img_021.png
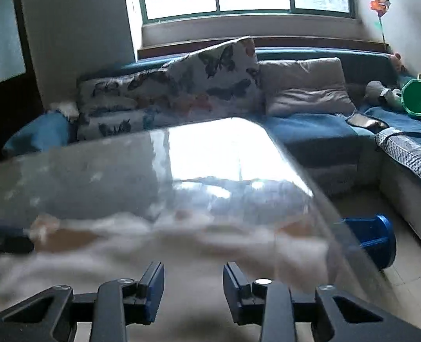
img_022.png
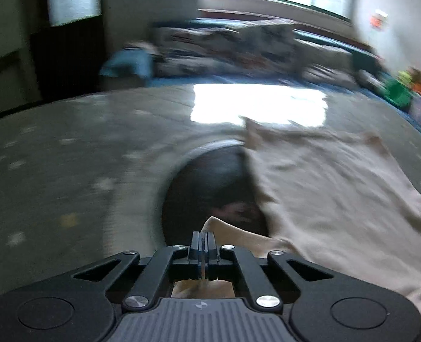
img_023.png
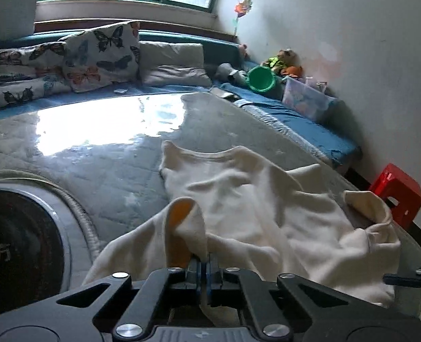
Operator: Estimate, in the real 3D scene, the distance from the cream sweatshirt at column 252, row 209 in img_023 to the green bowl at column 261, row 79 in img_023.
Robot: Approximately 6.7 feet.
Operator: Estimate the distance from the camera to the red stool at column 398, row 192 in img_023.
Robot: Approximately 3.7 feet.
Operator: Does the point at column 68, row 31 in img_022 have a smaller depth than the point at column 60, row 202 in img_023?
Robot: Nope.
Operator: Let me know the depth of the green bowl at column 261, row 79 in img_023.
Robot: Approximately 7.0 feet.
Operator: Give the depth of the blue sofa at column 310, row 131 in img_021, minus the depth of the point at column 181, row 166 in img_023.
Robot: 3.3 feet.
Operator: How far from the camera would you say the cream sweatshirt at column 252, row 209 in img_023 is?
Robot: Approximately 1.0 feet.
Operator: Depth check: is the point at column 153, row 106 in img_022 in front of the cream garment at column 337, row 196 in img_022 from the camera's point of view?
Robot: Nope.
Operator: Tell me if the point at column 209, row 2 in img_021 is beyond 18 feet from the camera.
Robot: Nope.
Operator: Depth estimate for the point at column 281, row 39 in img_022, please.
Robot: Approximately 5.0 feet.
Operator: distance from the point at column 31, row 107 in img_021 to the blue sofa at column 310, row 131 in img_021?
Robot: Approximately 7.0 feet.
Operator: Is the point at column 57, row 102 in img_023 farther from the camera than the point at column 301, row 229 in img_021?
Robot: Yep.
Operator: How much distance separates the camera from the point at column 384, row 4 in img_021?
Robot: Approximately 5.4 feet.
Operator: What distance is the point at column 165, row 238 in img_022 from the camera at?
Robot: Approximately 0.7 feet.
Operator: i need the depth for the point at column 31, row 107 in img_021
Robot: Approximately 6.8 feet.
